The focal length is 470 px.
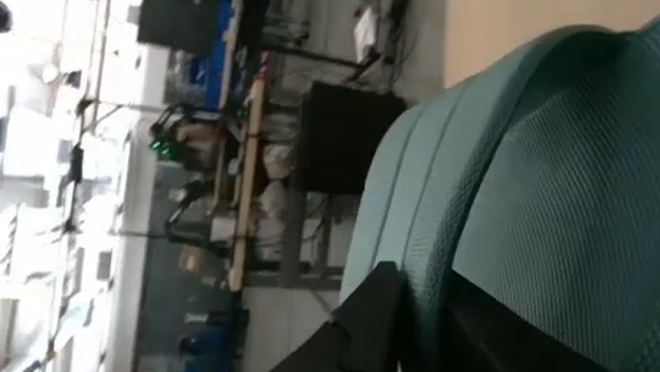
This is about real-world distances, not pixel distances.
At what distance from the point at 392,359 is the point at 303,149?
246.4 cm

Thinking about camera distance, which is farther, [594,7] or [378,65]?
[378,65]

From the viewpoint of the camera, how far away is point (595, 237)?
4.84 inches

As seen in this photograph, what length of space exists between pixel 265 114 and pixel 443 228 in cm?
285.7

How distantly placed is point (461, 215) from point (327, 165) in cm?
245.7

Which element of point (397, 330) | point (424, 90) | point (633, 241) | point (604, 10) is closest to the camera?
point (397, 330)

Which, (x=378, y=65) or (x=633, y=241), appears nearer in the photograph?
(x=633, y=241)

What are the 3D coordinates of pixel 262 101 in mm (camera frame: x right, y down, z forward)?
(-384, -490, 2782)

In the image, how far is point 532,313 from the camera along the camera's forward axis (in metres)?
0.13

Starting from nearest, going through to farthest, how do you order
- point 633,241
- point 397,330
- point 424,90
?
point 397,330
point 633,241
point 424,90

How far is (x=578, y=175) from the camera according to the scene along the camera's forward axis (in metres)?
0.13

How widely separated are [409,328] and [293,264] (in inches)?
110.99

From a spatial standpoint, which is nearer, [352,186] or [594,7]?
[594,7]

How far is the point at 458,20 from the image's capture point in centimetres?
30.8

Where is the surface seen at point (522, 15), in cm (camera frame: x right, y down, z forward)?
(10.3, -9.1, 24.4)

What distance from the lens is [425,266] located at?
3.52 inches

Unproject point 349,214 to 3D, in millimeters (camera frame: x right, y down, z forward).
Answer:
(137, 191, 3144)

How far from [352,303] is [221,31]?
9.994ft

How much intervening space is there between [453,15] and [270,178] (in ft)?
8.68

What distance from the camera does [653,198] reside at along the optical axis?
0.11 metres

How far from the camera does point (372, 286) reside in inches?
3.50

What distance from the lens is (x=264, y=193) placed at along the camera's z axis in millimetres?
2916

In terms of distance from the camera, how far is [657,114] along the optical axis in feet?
0.38
